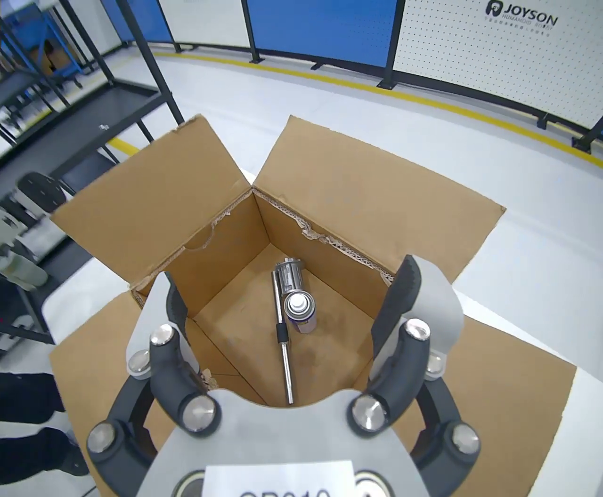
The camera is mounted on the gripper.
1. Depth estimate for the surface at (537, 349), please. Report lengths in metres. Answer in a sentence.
The distance from the camera to the surface at (537, 349) is 0.184 metres.
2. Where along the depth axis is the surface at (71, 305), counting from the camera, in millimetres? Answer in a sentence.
The z-distance from the camera to the surface at (71, 305) is 477 millimetres.
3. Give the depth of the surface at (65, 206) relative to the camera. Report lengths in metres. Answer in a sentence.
From the viewpoint of this photo, the surface at (65, 206) is 0.242 metres away.
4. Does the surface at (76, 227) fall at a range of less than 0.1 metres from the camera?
no
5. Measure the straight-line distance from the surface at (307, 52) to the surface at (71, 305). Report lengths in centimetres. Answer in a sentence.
The distance from the surface at (307, 52) to the surface at (71, 305) is 259.5 centimetres.
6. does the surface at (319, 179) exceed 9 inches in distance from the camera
yes
